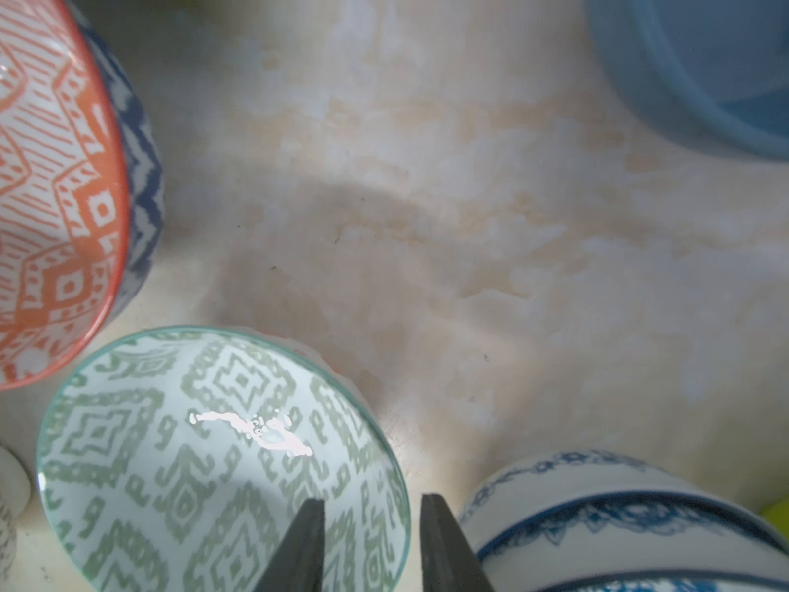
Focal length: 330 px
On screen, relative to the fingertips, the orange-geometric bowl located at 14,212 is higher.
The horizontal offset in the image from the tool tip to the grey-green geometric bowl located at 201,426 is 64 mm to the left.
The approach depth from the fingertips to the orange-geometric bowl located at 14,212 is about 63 mm.
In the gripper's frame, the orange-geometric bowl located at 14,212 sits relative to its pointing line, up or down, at 63 mm up.
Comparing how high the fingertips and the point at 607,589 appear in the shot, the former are higher.
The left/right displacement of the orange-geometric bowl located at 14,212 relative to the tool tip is 133 mm to the left.
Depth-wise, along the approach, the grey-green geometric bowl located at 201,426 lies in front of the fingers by 32 mm.
